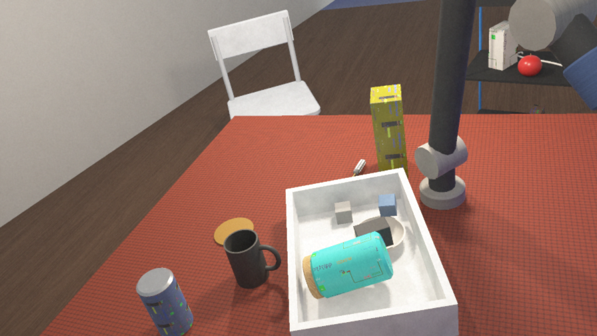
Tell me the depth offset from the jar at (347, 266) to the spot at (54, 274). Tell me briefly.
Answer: Roughly 161.3 centimeters farther from the camera.
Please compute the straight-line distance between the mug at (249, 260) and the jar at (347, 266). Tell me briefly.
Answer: About 19.5 centimeters apart.
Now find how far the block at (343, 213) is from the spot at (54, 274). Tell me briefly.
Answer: Roughly 198.0 centimeters in a straight line.
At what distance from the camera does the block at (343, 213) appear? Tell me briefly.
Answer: 103.1 centimeters, roughly.
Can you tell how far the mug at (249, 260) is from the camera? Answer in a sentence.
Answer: I'd estimate 91.0 centimeters.
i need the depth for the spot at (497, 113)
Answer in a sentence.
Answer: That's 228.2 centimeters.
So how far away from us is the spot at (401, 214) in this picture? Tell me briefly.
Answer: 103.7 centimeters.
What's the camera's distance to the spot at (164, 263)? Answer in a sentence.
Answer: That's 106.1 centimeters.
